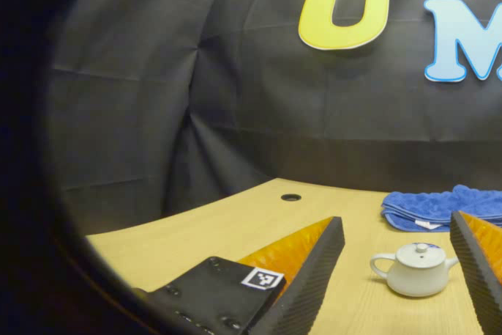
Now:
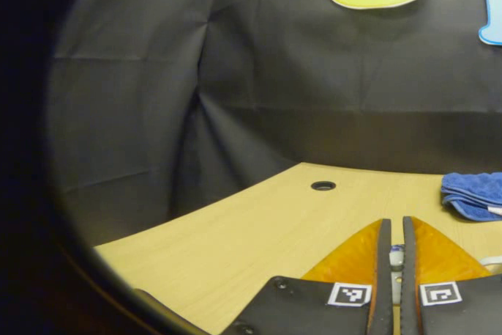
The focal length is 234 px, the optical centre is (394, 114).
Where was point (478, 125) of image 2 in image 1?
[422, 151]
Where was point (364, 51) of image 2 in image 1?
[326, 86]
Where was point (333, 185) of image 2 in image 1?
[299, 197]
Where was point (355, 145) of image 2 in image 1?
[318, 165]
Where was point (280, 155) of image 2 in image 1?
[259, 170]
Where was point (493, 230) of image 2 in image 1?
[415, 239]
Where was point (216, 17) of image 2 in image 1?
[206, 45]
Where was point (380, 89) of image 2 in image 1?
[339, 119]
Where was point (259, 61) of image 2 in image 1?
[241, 90]
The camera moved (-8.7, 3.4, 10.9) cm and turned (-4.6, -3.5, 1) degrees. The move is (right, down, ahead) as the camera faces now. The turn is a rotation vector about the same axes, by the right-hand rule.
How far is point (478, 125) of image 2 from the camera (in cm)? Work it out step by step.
Same point in image 1: (422, 151)
Lens distortion: too large to triangulate
Depth by eye ≈ 56.4 cm
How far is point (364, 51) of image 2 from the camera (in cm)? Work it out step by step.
Same point in image 1: (326, 86)
Lens distortion: too large to triangulate
Depth by eye ≈ 56.9 cm
